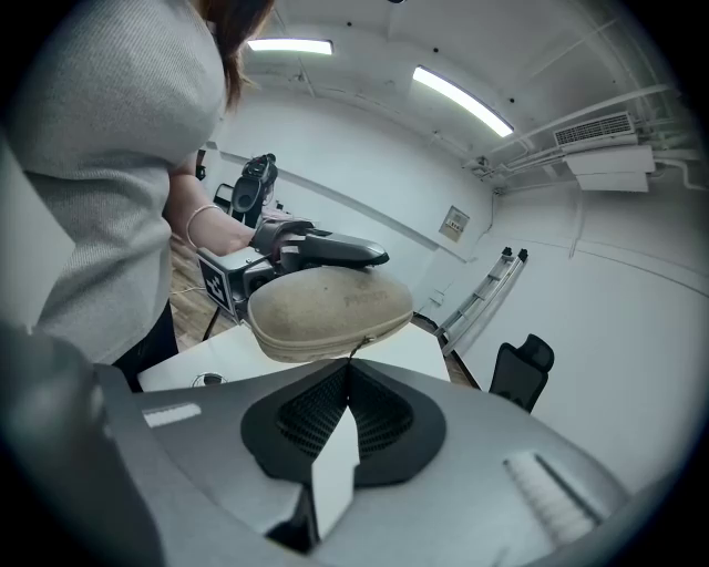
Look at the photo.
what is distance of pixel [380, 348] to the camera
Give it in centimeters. Approx. 50.1 cm
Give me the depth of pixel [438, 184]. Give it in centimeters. Approx. 236.3 cm
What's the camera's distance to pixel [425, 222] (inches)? Approx. 100.9 in
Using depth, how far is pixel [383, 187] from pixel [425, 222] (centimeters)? Approx. 88.6 cm
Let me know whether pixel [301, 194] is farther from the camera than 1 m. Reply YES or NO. YES
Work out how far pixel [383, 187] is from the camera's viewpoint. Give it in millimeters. Approx. 2459 mm
